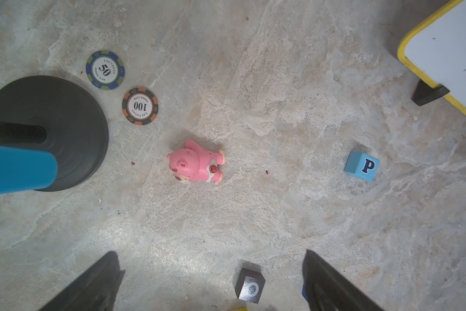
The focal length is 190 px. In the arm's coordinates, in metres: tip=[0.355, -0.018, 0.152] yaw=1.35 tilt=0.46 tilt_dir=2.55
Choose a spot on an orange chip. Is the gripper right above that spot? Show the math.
Orange chip: at (140, 106)
Spot straight below the gripper: (192, 188)
Error right in the picture ≈ -0.058 m
Error up in the picture ≈ 0.089 m
Picture right, in the arm's axes = (cos(yaw), sin(yaw)) = (cos(1.35), sin(1.35)) = (0.219, 0.976)
Picture up, in the arm's axes = (-sin(yaw), cos(yaw)) = (-0.976, 0.219)
Move = error right · picture right + error up · picture up = -0.058 · (0.219, 0.976) + 0.089 · (-0.976, 0.219) = (-0.100, -0.037) m
Goal = tip + move = (0.355, -0.018) + (-0.100, -0.037) = (0.255, -0.055) m
Distance to move = √((-0.100)² + (-0.037)²) = 0.107 m
Lined up (within 0.02 m)? 0.107 ≥ 0.02, so no
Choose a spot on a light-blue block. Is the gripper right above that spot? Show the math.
Light-blue block: at (361, 165)
Spot straight below the gripper: (192, 188)
Error right in the picture ≈ 0.213 m
Error up in the picture ≈ 0.022 m
Picture right, in the arm's axes = (cos(yaw), sin(yaw)) = (cos(1.35), sin(1.35)) = (0.219, 0.976)
Picture up, in the arm's axes = (-sin(yaw), cos(yaw)) = (-0.976, 0.219)
Move = error right · picture right + error up · picture up = 0.213 · (0.219, 0.976) + 0.022 · (-0.976, 0.219) = (0.025, 0.213) m
Goal = tip + move = (0.355, -0.018) + (0.025, 0.213) = (0.380, 0.195) m
Distance to move = √(0.025² + 0.213²) = 0.214 m
Lined up (within 0.02 m)? 0.214 ≥ 0.02, so no
